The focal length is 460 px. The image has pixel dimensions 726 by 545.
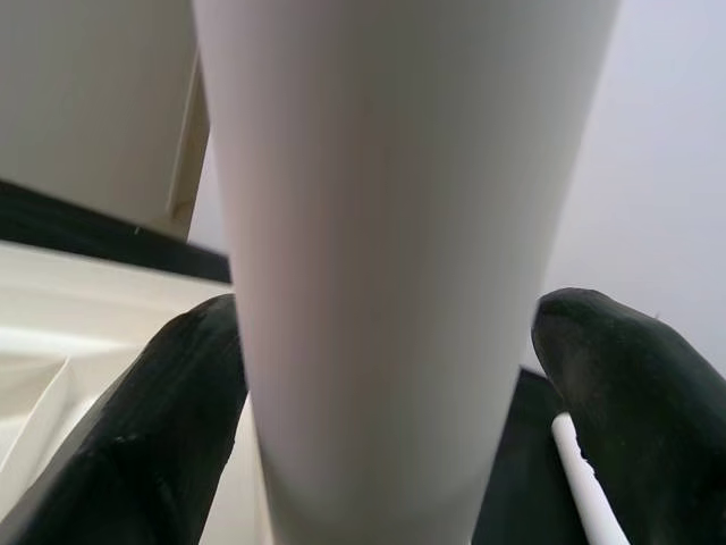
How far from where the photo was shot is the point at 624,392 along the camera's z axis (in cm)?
6.9

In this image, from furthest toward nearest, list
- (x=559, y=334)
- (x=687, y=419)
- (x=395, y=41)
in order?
(x=559, y=334) → (x=687, y=419) → (x=395, y=41)

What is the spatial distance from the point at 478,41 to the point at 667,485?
61 millimetres

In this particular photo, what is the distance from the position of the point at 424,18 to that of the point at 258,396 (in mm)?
53

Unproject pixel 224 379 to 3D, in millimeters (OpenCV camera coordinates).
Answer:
(-22, 17, 71)

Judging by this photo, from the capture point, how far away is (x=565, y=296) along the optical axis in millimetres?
91

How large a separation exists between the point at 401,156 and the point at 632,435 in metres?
0.055

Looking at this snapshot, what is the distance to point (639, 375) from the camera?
67 millimetres

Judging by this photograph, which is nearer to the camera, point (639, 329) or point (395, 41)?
point (395, 41)

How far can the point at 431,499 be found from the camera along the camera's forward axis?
0.065 m

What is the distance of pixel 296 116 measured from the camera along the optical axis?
0.145ft

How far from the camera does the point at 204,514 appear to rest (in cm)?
6.6

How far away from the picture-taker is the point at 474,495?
2.95 inches

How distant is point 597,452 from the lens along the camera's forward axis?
0.241 ft

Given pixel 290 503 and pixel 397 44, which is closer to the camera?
pixel 397 44

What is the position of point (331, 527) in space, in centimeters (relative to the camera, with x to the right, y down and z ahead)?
(-0.5, 3.9, 6.8)

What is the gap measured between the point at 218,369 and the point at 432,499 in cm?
3.7

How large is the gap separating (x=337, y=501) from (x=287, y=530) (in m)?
0.017

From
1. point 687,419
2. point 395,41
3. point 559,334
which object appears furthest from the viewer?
point 559,334

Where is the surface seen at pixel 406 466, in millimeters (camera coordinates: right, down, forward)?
(6, 26, 61)

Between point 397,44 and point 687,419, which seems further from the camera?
point 687,419

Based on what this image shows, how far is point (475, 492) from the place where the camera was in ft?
0.244
